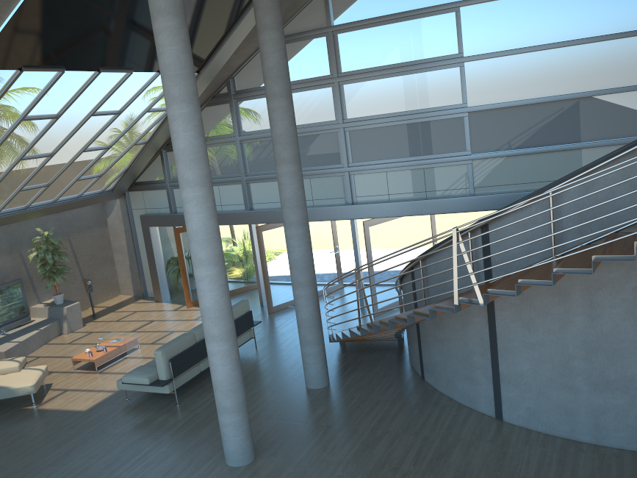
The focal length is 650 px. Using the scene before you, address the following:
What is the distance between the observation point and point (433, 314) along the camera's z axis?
7.12 m

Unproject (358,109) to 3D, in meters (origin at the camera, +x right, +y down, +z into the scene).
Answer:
(0.80, -2.56, 12.97)

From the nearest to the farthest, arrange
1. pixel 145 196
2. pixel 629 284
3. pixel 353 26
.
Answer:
1. pixel 629 284
2. pixel 353 26
3. pixel 145 196

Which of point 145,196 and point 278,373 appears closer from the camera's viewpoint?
point 278,373

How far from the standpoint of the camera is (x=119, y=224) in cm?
1743

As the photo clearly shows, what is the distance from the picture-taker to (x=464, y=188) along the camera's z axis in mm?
12510

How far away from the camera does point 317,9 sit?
12891 millimetres

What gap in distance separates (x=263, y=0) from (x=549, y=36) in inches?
213

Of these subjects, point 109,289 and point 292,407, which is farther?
point 109,289

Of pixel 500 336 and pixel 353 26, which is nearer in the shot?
pixel 500 336

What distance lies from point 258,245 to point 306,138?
98.2 inches

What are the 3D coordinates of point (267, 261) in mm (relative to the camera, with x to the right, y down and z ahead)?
(-1111, 492, 14245)

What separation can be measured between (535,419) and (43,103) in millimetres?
8513

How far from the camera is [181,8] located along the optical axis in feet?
23.3

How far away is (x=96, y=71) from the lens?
33.8ft

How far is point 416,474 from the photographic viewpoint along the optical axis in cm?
729

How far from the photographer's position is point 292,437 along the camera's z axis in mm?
8506

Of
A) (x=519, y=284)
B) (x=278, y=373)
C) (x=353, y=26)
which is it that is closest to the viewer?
(x=519, y=284)

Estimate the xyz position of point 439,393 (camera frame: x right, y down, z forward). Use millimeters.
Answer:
(1731, 2210, 9288)

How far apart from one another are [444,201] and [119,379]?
22.3ft

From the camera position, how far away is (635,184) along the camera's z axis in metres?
6.67

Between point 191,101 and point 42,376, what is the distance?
646 centimetres

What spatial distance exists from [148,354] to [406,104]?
6963 millimetres
